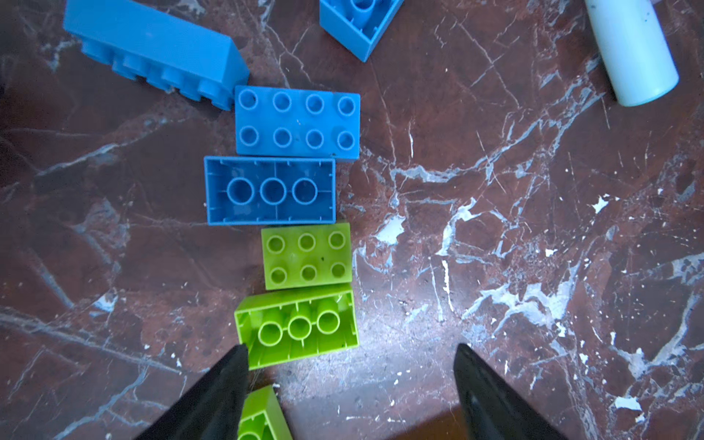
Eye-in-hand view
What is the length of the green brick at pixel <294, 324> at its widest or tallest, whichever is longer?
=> 65 millimetres
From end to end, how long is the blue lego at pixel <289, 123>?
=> 62 millimetres
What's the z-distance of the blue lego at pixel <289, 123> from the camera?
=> 127 millimetres
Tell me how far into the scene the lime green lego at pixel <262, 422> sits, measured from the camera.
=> 146 millimetres
